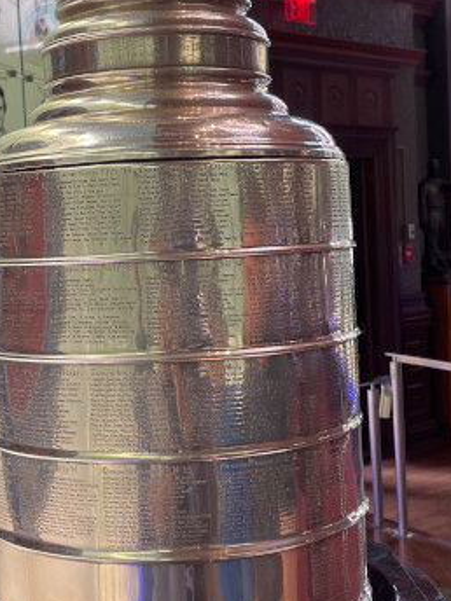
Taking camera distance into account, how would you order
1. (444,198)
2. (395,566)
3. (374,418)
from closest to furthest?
(395,566) < (374,418) < (444,198)

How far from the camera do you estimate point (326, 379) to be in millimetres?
1560

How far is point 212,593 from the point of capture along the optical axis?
147cm

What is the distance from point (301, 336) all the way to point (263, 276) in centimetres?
11

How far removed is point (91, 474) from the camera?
1.46m

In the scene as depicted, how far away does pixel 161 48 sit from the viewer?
5.05 feet

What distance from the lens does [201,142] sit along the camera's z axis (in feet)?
4.66

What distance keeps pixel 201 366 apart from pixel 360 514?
41 centimetres

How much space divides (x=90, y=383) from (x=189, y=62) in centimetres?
49

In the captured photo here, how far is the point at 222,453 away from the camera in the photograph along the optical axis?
1.45 metres

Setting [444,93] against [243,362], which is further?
[444,93]

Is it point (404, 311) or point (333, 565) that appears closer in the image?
point (333, 565)

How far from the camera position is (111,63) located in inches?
61.3

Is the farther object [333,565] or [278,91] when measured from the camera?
[278,91]

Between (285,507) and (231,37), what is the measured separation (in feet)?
2.26

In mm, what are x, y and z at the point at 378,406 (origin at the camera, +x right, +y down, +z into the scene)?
(775, 536, 5487)

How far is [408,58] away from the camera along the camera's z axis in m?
8.91

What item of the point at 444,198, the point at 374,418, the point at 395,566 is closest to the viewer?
the point at 395,566

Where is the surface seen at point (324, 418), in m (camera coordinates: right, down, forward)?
(0.14, 0.17, 1.56)

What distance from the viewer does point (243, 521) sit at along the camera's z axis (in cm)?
147

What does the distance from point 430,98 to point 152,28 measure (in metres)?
8.48

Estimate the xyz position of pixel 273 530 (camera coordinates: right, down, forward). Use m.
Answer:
(0.07, 0.32, 1.50)

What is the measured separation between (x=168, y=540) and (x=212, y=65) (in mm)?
684
